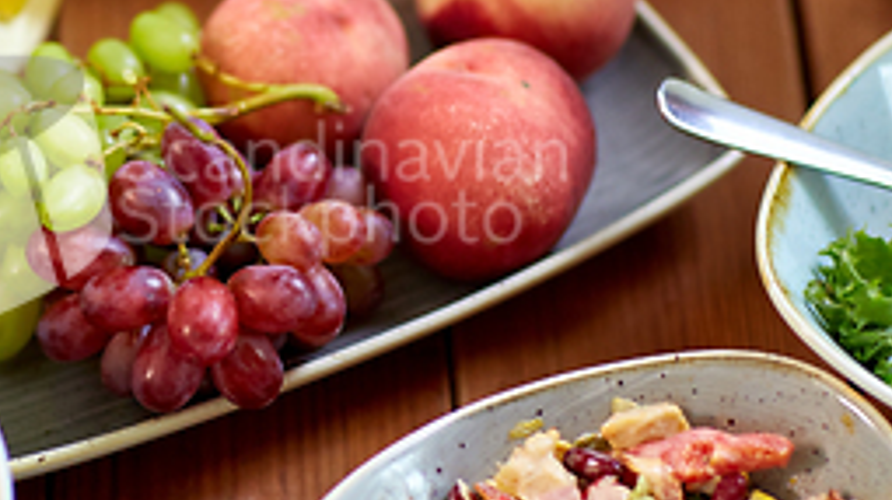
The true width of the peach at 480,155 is 3.0 inches.
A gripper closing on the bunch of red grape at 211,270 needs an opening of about 3.6 inches.
